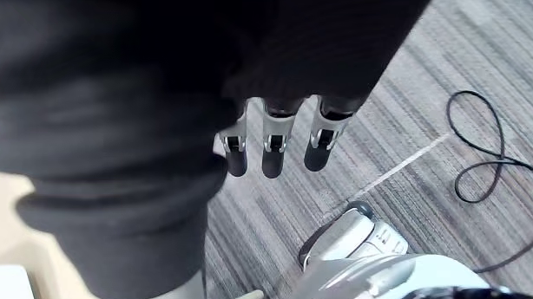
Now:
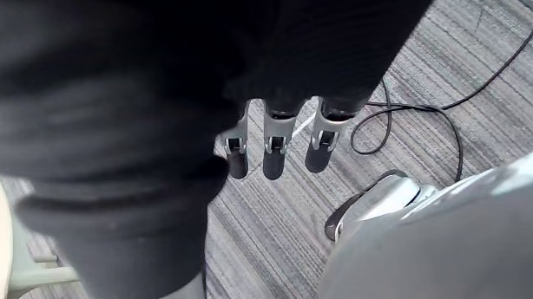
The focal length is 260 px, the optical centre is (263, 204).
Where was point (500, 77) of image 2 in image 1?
out of view
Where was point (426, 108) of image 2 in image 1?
out of view
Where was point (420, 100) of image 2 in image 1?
out of view
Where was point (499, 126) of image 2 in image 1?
out of view
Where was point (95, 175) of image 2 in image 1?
on the gripper
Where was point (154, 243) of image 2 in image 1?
on the gripper
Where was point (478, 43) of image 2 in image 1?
out of view
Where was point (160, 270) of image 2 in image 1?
on the gripper
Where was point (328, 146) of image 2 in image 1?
on the gripper
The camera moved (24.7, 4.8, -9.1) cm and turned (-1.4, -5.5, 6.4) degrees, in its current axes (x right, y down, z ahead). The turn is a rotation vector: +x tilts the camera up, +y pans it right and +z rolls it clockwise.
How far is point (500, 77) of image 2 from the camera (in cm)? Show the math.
Match in image 1: out of view, so can't triangulate
Depth by eye ≈ 48.9 cm
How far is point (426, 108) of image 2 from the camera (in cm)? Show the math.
Match in image 1: out of view, so can't triangulate
Depth by eye ≈ 52.9 cm
